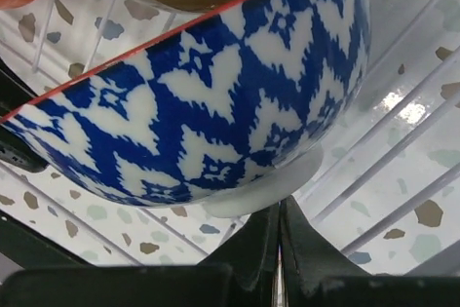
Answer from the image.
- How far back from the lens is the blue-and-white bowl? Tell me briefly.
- The blue-and-white bowl appears at a camera distance of 3.0in.
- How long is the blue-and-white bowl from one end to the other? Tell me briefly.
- Based on the photo, the length of the blue-and-white bowl is estimated at 3.4in.
